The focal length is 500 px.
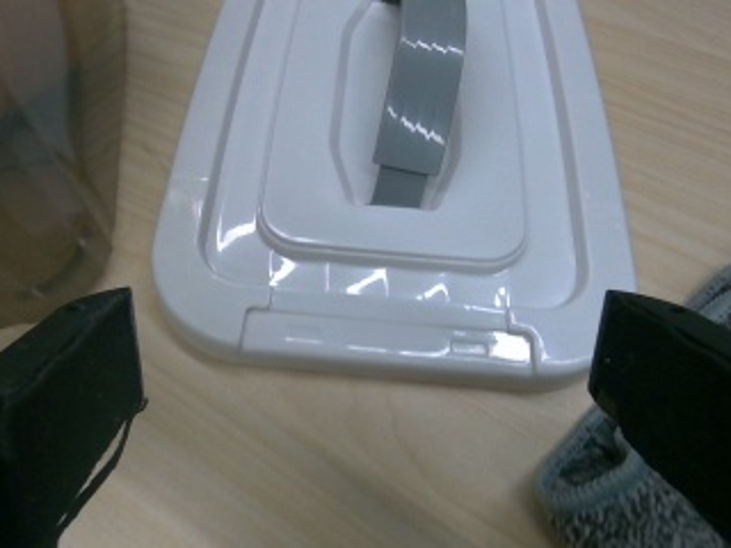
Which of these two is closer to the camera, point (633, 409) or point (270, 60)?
point (633, 409)

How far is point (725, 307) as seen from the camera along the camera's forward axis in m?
0.16

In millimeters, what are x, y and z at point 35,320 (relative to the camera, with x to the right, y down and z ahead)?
(-117, 17, 165)

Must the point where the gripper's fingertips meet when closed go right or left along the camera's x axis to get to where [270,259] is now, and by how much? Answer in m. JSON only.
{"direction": "left", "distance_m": 0.032}

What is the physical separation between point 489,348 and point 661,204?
10.3 centimetres

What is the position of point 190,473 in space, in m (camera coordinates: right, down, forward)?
(-0.053, 0.061, 0.147)

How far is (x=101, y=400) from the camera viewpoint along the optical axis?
71mm

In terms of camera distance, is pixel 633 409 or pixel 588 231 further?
pixel 588 231

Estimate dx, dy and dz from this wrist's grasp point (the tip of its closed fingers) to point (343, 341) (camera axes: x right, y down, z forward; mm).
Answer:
(-6, 13, 47)

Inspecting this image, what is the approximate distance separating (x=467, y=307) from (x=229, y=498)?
0.10 metres

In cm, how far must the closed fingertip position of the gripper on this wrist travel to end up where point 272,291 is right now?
6.1

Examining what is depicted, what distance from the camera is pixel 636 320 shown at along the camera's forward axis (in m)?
0.08

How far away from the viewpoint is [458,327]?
0.17 metres

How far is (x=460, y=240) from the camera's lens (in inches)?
7.04

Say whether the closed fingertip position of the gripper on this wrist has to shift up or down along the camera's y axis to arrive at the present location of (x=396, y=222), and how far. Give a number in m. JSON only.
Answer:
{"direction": "up", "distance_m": 0.027}

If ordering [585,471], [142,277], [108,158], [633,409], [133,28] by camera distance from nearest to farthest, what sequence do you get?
[633,409] → [585,471] → [142,277] → [108,158] → [133,28]

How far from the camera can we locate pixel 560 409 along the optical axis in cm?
16.6

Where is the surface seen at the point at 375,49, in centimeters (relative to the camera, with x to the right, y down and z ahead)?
(0.4, -10.4, 22.9)

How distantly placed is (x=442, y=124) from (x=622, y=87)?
4.52 inches

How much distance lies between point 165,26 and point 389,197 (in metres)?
0.16

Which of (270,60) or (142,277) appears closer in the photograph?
(142,277)

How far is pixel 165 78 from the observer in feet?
0.73

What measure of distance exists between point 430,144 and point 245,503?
0.433 feet

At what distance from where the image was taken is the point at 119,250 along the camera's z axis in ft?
0.59

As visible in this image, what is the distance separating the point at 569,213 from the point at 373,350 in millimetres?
91

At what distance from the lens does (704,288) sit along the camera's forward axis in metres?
0.19

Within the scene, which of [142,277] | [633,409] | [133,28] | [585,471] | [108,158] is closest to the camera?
[633,409]
